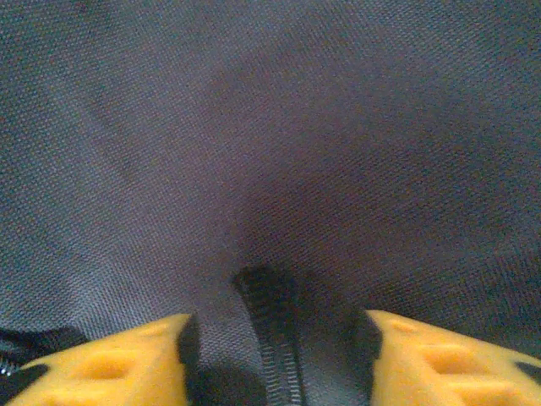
The 3D distance between the spot at pixel (419, 370) and the spot at pixel (188, 316) comes to 2 inches.
The 3D distance between the spot at pixel (70, 60) and the spot at pixel (97, 346) comes to 4 inches.
The 3D distance between the spot at pixel (128, 364) and the spot at pixel (260, 244) comes to 2 inches.
Between the spot at pixel (97, 346) and the spot at pixel (346, 334), the lens is nearest to the spot at pixel (97, 346).
The camera's distance to the spot at pixel (70, 60) comes out to 4 inches.
The spot at pixel (188, 316) appears at a camera distance of 3 inches.
The spot at pixel (260, 244) lies at roughly 4 inches from the camera.
